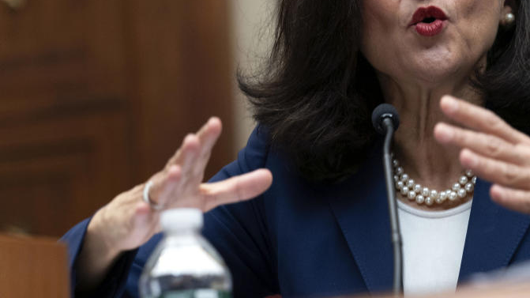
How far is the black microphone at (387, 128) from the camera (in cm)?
334.5
